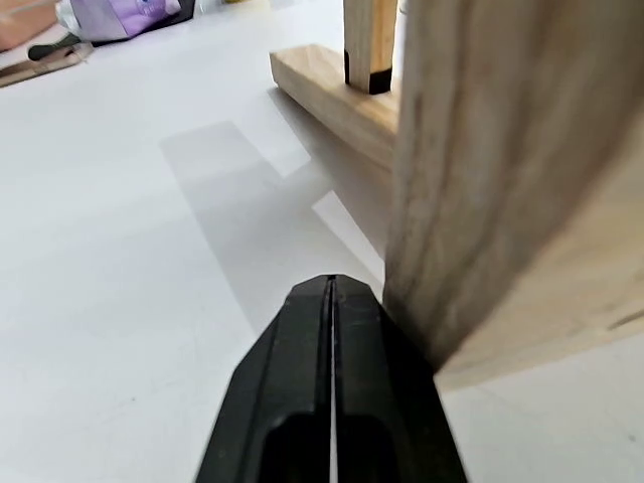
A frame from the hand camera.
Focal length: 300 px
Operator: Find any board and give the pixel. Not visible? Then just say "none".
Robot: 513,181
